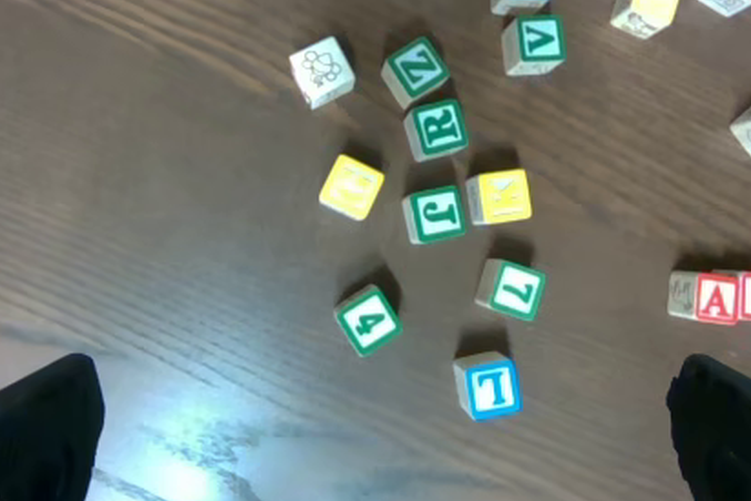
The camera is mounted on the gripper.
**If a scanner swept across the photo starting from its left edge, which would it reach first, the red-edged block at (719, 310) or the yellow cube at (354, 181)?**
the yellow cube

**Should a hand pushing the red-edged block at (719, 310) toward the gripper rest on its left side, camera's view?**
no

